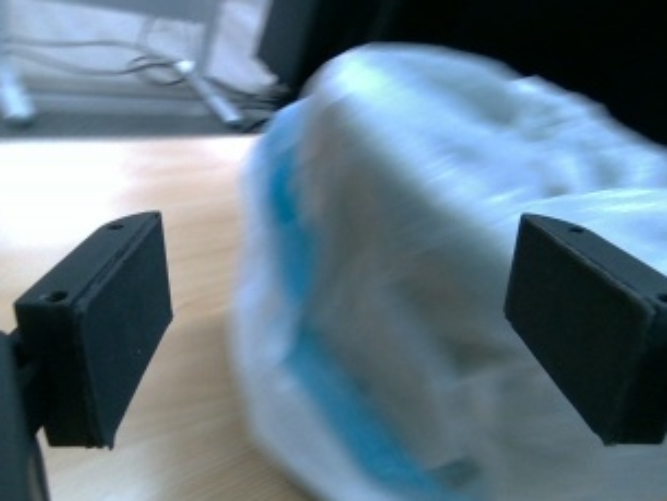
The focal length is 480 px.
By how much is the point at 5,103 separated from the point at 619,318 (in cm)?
174.7

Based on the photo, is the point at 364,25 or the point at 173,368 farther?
the point at 364,25

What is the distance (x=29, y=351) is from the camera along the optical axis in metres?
0.069

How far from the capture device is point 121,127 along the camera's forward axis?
1.605 m

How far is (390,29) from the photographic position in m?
1.532

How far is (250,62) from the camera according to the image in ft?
8.220

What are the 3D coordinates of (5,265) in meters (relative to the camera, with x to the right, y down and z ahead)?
(-0.212, 0.010, 0.295)

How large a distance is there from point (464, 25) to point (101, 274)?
62.99 inches

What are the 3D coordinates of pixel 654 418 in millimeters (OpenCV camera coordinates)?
(52, 27, 78)

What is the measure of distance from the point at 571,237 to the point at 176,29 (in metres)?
2.737

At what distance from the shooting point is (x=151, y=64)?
6.697 ft

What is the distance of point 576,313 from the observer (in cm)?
8.8

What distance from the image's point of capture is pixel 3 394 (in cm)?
5.8

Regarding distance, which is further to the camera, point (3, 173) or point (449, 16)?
point (449, 16)

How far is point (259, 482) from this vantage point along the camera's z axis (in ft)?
0.845

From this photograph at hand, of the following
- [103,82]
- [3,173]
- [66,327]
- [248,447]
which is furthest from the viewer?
[103,82]

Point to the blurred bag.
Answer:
(462, 213)

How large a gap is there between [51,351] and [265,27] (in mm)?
2277
